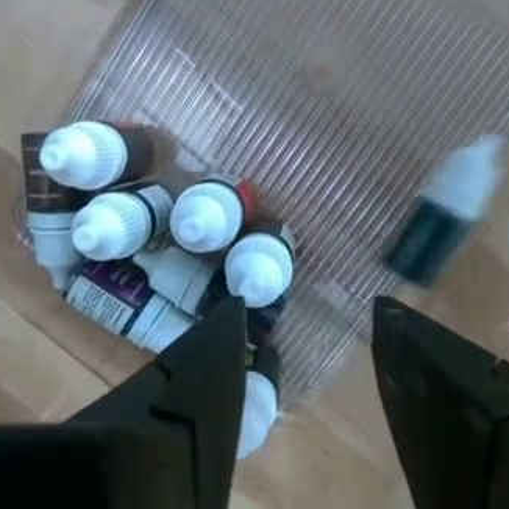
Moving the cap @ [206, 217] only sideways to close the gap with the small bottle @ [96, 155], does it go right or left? Left.
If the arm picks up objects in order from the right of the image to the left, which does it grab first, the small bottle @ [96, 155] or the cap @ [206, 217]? The cap.
